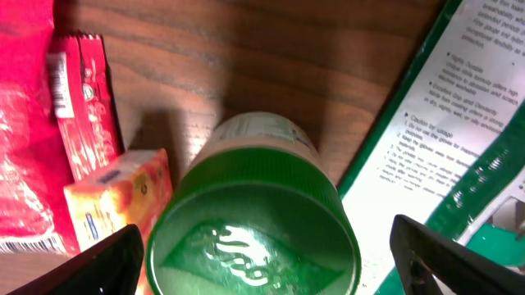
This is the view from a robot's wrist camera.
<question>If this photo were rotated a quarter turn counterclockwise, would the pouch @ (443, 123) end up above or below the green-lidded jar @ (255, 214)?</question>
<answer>above</answer>
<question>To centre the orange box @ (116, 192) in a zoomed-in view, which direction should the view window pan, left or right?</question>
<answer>left</answer>
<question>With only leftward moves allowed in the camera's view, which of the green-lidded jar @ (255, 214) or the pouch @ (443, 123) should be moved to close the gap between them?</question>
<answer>the pouch</answer>
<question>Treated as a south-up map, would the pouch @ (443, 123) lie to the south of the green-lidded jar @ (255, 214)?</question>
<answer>yes</answer>
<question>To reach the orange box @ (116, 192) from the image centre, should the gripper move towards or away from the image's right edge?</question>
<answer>away from</answer>
